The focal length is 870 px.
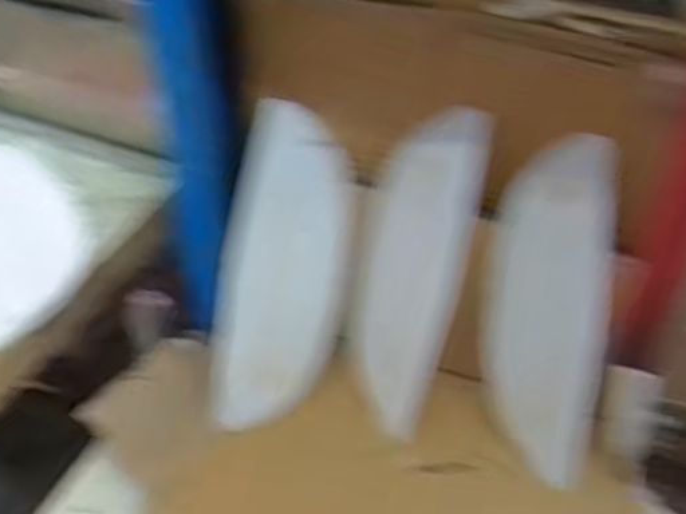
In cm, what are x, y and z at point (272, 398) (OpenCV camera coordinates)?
(-4.7, 9.4, 57.6)

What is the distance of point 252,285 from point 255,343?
38mm

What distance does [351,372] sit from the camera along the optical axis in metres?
0.579

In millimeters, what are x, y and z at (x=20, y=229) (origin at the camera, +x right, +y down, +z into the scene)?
(-242, -21, 646)

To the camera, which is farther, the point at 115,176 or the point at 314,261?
the point at 115,176

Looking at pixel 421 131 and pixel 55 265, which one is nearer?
pixel 421 131

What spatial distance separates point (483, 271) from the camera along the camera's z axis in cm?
58.3

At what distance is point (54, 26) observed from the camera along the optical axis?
90.2 cm

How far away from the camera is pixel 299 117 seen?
573 mm

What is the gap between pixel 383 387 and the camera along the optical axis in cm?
56.8

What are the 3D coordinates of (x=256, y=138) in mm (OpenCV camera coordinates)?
(-57, -79, 573)

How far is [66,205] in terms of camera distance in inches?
26.85

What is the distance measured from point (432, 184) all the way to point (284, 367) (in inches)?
6.13

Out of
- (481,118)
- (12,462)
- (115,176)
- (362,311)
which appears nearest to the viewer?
(481,118)

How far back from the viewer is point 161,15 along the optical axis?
0.520 metres

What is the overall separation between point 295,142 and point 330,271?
0.290 ft

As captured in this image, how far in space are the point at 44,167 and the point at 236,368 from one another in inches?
11.11

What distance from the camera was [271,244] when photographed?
576 mm

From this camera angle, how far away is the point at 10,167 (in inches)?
28.21

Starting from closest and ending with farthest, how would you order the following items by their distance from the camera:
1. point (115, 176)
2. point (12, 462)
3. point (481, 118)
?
point (481, 118)
point (115, 176)
point (12, 462)

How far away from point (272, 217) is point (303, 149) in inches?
1.95

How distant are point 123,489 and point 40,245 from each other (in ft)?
0.641
